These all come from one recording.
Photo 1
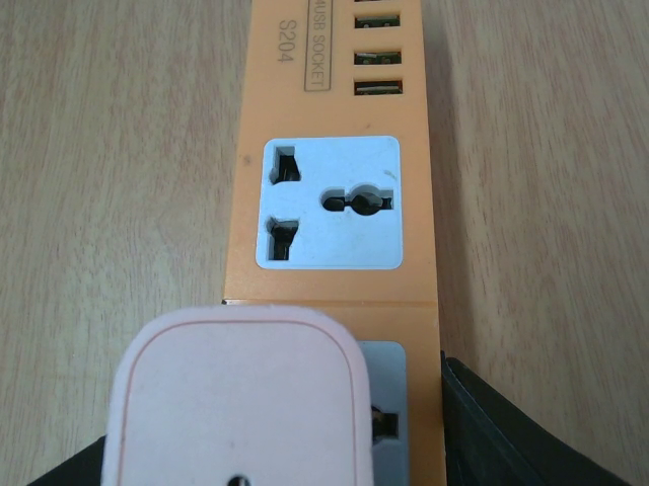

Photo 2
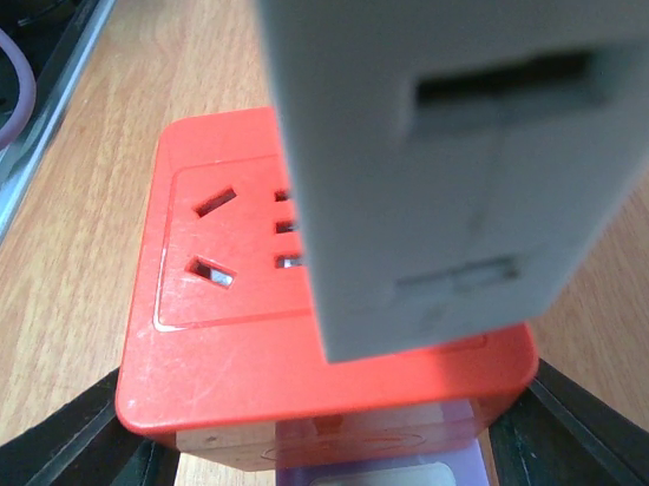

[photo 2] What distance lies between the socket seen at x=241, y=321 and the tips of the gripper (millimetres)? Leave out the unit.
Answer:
38
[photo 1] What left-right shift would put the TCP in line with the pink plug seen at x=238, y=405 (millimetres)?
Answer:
left by 9
